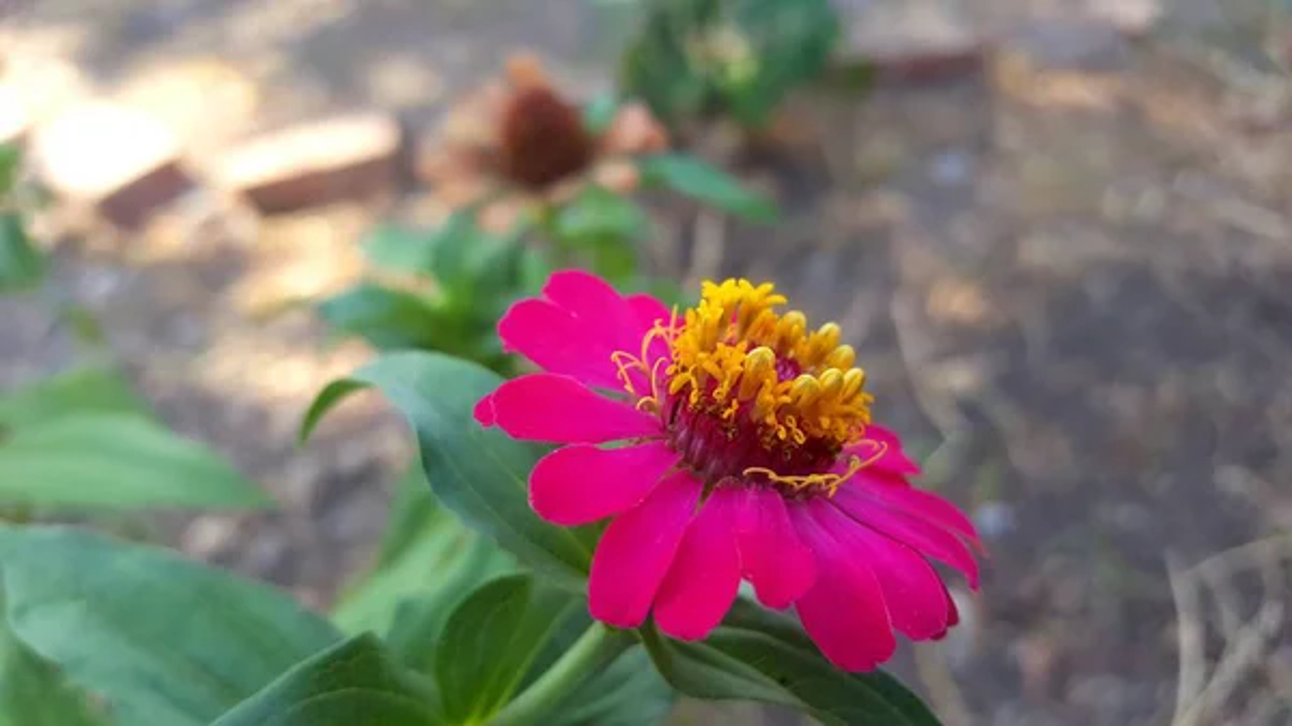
| the zinnia flower head located at [726, 466] maximum length | 6 centimeters |
| the green leaf located at [470, 457] distance from lens | 19 centimeters |
